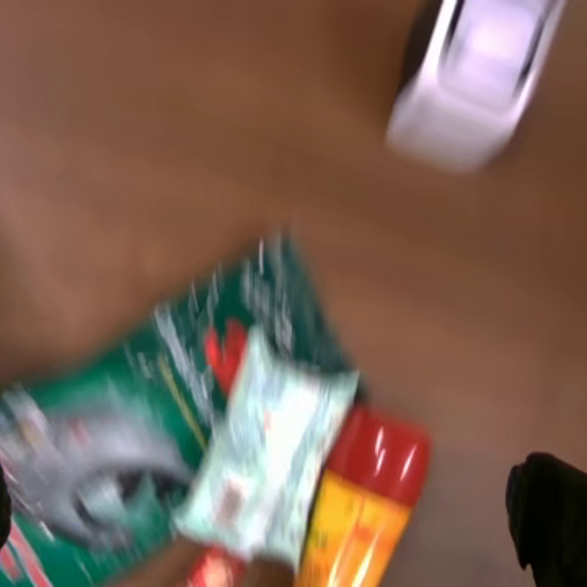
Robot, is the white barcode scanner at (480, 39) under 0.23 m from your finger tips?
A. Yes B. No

B.

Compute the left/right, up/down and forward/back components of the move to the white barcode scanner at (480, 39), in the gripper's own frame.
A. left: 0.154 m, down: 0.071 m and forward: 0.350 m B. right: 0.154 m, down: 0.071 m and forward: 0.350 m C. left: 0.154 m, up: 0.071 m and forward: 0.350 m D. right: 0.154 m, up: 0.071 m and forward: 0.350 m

D.

